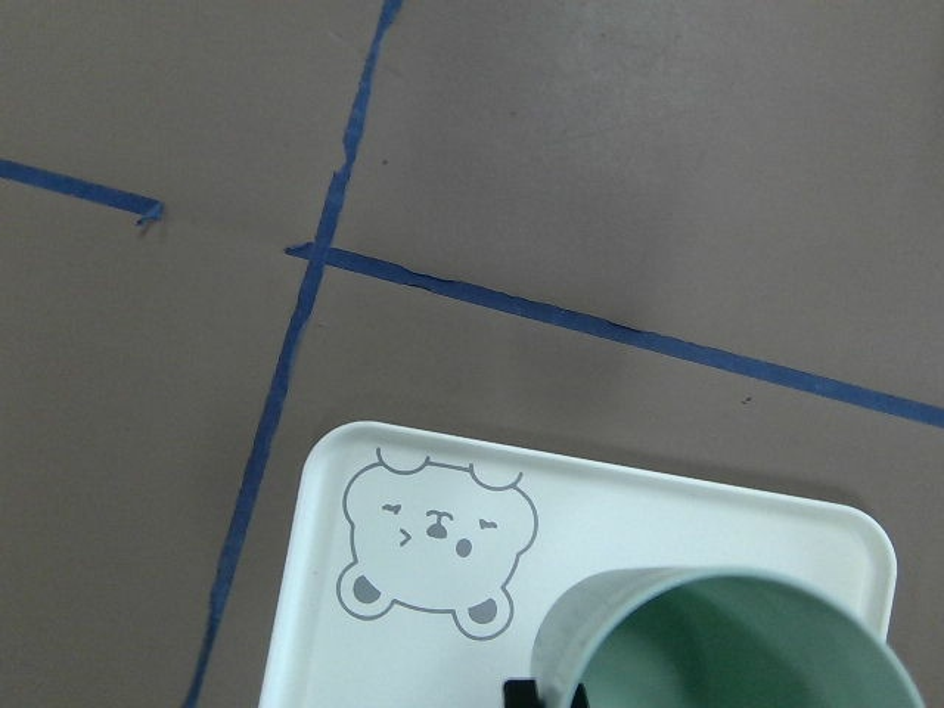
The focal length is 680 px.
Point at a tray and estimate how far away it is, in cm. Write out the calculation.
Location: (437, 545)
Opposite edges: (286, 564), (894, 564)
Size in pixels = 894 - 286 = 608 px
Actual size: about 31.4 cm
Distance = focal length * actual size / size in pixels = 680 * 31.4 / 608 = 35.1 cm
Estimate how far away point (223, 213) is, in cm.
36.9
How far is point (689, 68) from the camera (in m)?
0.37
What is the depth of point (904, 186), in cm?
36.9
